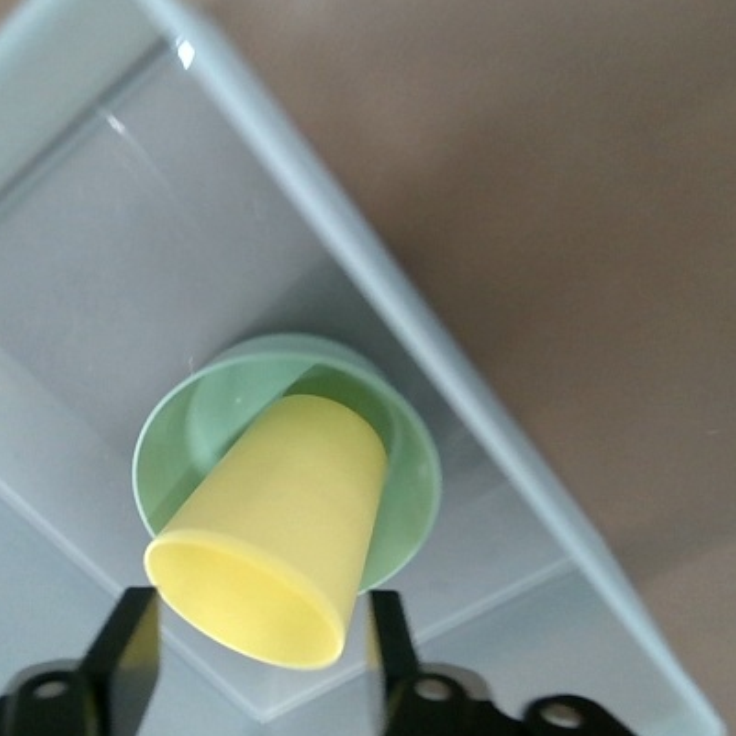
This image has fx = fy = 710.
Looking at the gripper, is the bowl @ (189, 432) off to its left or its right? Left
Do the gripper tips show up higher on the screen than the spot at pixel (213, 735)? Yes
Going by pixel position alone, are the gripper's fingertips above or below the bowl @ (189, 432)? Below
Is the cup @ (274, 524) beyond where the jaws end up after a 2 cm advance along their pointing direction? Yes
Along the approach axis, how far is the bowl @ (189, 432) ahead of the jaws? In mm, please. 152 mm
